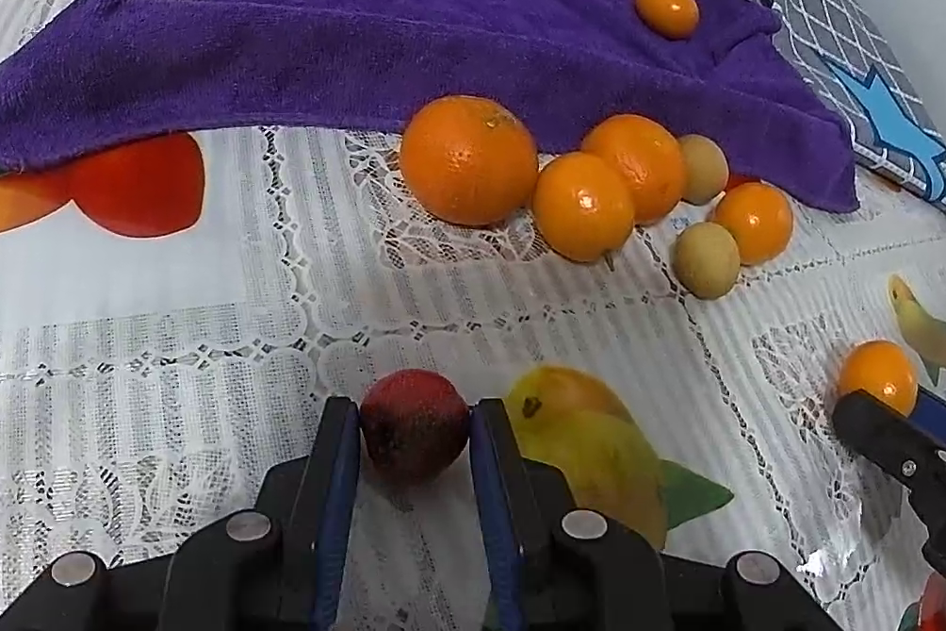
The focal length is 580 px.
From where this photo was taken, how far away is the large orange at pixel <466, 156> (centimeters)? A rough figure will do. Somewhere near 16 cm.
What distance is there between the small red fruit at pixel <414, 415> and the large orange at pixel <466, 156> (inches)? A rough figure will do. 3 in or so.
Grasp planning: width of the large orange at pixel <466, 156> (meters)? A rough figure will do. I'd put it at 0.04 m.
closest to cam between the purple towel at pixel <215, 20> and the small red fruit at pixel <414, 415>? The small red fruit sits closer.
